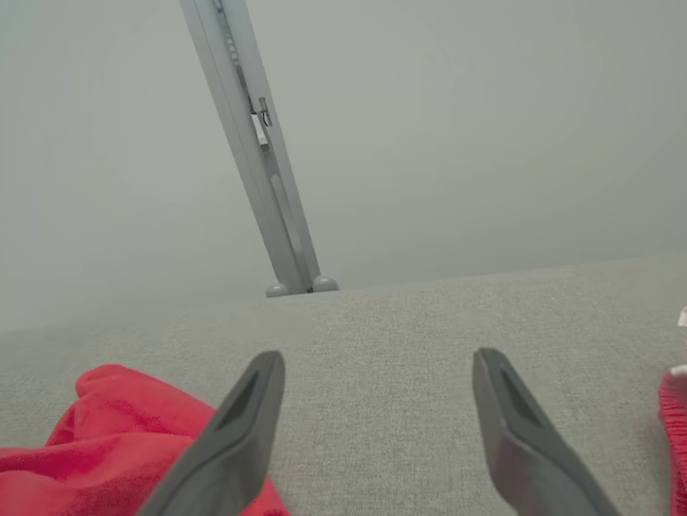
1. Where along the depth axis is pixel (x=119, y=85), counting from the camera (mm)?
666 millimetres
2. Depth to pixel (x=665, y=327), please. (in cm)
27.7 centimetres
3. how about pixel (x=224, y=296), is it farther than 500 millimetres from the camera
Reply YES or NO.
YES
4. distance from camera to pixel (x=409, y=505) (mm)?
197 millimetres
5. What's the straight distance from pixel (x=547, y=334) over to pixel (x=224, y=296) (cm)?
59.2 centimetres
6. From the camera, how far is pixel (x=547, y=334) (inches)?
11.6 inches
